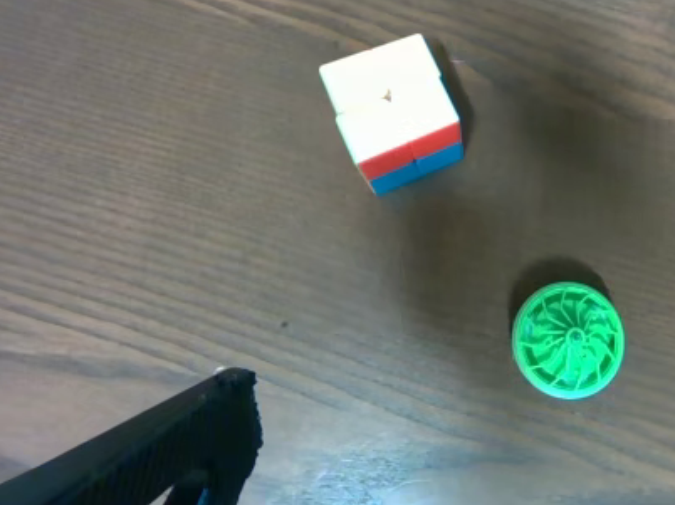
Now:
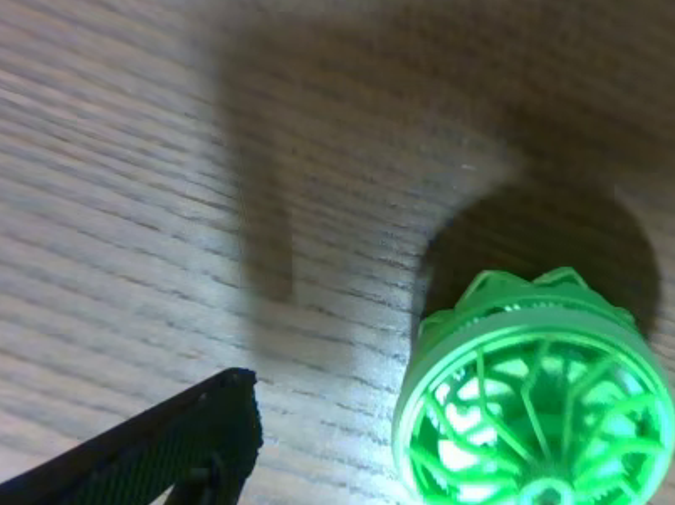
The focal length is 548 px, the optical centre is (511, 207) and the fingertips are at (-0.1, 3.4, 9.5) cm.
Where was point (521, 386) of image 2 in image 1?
[559, 309]
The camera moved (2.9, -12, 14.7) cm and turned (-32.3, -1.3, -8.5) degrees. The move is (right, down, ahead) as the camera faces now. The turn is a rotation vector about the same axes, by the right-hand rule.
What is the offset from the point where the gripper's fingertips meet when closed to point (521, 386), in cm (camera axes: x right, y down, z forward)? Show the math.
Same point in image 1: (559, 309)
Lens distortion: small
Without the rotation = (559, 309) rotated by (32.3, 1.3, 8.5) degrees = (583, -3)
Shift in y = -3 - 386 = -389 px
Pixels from centre = -3 - 207 = -210 px
Depth = (focal length * move down - pixels from centre * move ahead) / shift = (548 * (-12) - (-210) * 14.7) / (-389) = (-6576 - (-3087)) / (-389) = -3489 / (-389) = 9.0 cm
Right of the camera = (x - centre x) * depth / focal length = (521 - 511) * 9.0 / 548 = 0.2 cm
Down from the camera = (y - centre y) * depth / focal length = (386 - 207) * 9.0 / 548 = 2.9 cm
Offset = (right, down, depth) - fingertips = (0.2, 2.9, 9.0) - (-0.1, 3.4, 9.5) = (0.3, -0.5, -0.5) cm
Between the fingers? yes
